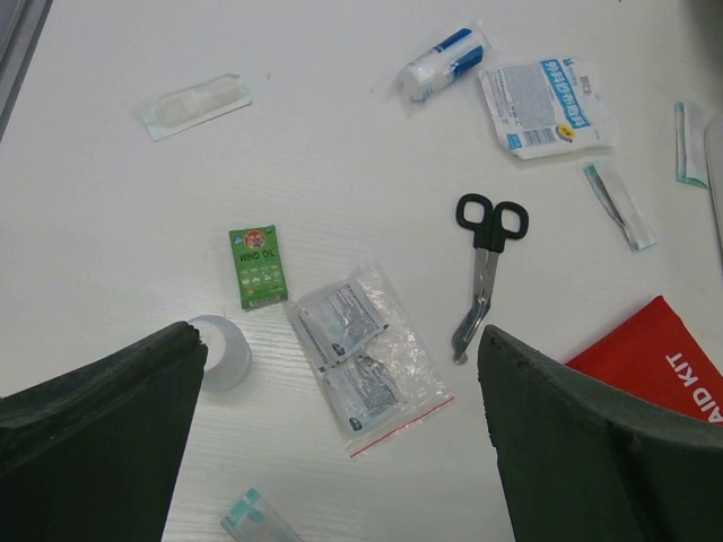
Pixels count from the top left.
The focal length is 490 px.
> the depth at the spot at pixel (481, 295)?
about 394 mm
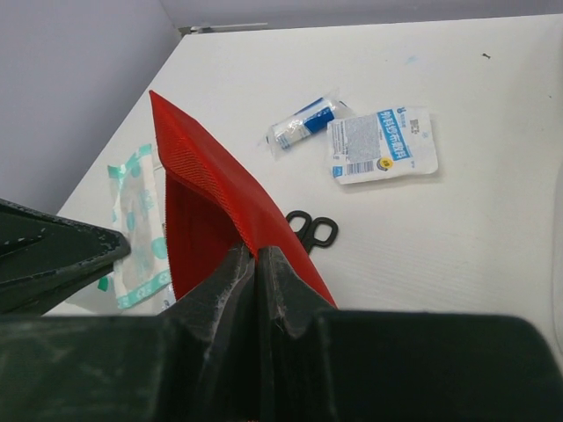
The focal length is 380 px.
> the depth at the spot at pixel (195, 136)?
about 190 mm
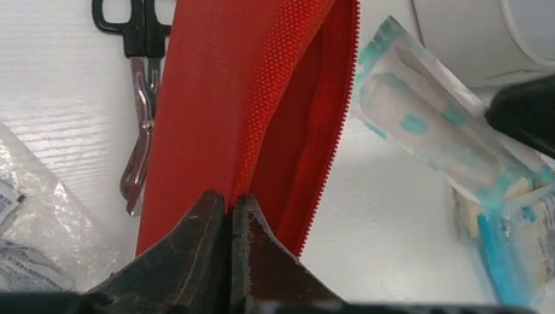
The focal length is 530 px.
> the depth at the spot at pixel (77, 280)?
about 294 mm
